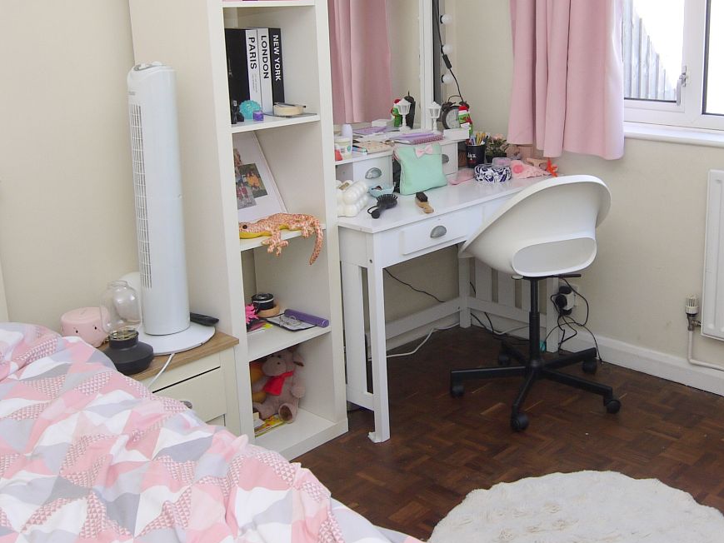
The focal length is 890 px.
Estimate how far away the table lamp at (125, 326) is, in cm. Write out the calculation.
Edge pixels: (113, 281), (136, 375)
Physical size: about 26.6 cm
Size in the image = sqrt((136 - 113)^2 + (375 - 281)^2) = 97 px
Distance = focal length * physical size / size in the image = 890 * 26.6 / 97 = 244.1 cm
